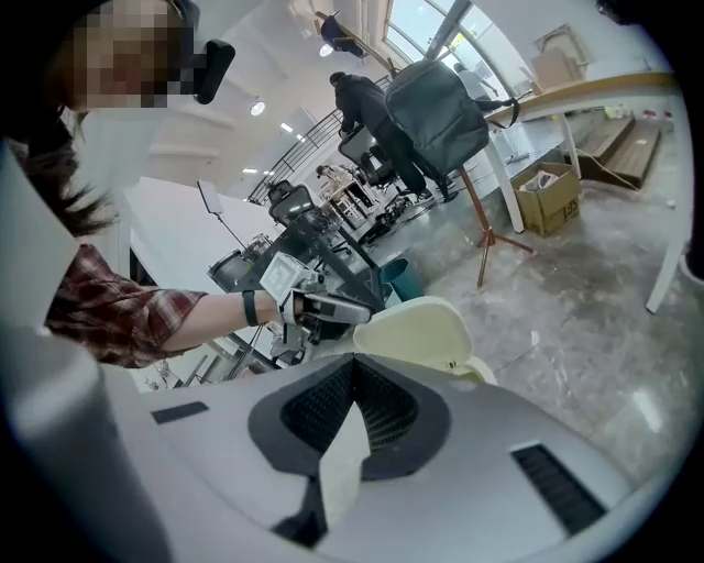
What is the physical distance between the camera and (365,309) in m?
0.246

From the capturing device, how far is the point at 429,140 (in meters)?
0.507

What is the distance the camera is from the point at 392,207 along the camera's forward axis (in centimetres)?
197.5

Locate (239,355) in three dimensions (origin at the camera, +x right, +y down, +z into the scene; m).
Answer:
(-1.693, 1.182, 2.027)

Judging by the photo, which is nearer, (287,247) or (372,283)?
(287,247)

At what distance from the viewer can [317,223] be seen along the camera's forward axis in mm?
648

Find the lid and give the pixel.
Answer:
(418, 329)

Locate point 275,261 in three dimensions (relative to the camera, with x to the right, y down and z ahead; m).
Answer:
(-0.135, -0.026, 0.271)

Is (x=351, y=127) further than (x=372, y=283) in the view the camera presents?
Yes

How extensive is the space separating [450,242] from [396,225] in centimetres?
68.2

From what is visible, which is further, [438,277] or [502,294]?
[438,277]

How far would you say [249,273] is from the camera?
67.5 cm

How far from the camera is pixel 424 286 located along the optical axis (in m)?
1.201

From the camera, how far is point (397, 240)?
1361mm

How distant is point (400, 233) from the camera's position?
4.667 ft

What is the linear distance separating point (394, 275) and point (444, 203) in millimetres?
786

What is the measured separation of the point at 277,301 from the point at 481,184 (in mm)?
1616

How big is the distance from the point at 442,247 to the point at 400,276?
0.419 metres
